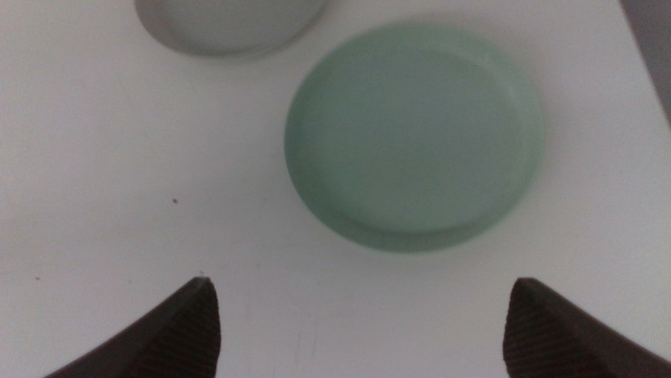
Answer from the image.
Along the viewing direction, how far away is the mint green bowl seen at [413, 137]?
That's 0.357 m.

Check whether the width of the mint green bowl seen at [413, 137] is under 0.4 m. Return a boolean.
True

